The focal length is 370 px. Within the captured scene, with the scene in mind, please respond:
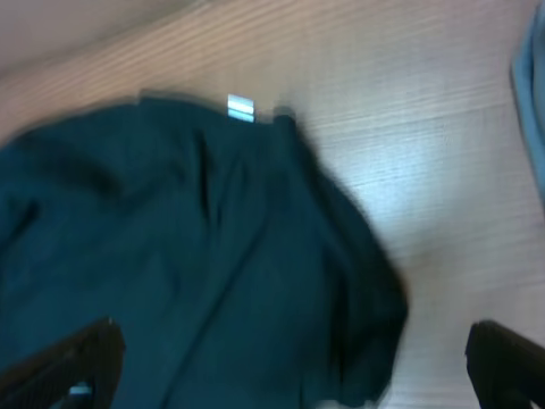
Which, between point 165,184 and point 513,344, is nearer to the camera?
point 513,344

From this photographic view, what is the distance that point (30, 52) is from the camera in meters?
0.425

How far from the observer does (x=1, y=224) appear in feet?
1.340

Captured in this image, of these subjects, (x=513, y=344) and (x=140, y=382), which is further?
(x=140, y=382)

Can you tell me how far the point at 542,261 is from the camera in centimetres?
26.5

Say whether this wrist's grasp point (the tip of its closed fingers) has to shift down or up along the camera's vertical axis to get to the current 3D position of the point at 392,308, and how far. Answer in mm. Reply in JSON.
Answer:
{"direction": "down", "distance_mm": 50}

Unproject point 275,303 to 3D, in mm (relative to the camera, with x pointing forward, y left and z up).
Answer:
(333, -3, -89)

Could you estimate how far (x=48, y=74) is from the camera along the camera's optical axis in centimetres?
43.1

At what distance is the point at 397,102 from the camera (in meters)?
0.305

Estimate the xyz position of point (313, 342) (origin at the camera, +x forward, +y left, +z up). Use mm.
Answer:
(317, -36, -119)

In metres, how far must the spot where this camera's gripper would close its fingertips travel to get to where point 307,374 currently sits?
0.252

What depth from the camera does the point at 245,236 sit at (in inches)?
13.47

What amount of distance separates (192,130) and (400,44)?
0.201 metres

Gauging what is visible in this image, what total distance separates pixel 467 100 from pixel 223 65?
223mm

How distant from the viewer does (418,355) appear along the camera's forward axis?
29.1 cm

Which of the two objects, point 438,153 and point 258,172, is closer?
point 438,153

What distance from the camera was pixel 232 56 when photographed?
357 mm

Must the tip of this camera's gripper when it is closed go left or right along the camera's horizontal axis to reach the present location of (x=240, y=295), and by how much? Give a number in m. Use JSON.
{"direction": "left", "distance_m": 0.035}

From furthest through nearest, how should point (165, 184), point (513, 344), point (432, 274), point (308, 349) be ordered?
point (165, 184)
point (308, 349)
point (432, 274)
point (513, 344)

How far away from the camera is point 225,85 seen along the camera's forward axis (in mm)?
358

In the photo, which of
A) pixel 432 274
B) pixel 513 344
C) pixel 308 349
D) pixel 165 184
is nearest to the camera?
pixel 513 344

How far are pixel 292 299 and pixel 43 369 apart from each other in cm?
27.1

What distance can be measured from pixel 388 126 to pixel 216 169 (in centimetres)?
15.9

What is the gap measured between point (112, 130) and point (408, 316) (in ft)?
1.115

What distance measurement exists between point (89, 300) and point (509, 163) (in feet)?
1.376

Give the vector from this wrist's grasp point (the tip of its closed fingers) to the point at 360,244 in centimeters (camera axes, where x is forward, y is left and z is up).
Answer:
(21.3, -6.9, 0.0)

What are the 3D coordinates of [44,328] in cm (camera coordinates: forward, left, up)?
(41.7, 24.9, -13.6)
